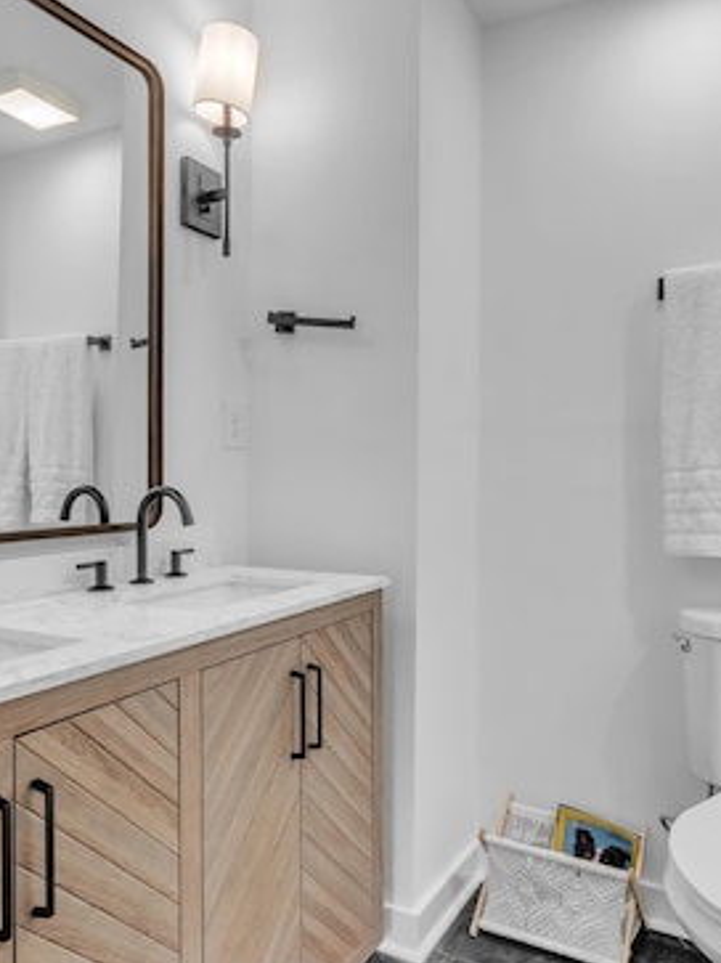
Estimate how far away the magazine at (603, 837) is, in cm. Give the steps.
Edges: (554, 825), (642, 856)
Actual span ≈ 24.6 cm
Span in the image = √((642 − 554)² + (856 − 825)²) = 93 px
Focal length ≈ 770 px
Distance from the camera = focal length × actual span ÷ span in the image = 770 × 24.6 ÷ 93 = 203.7 cm
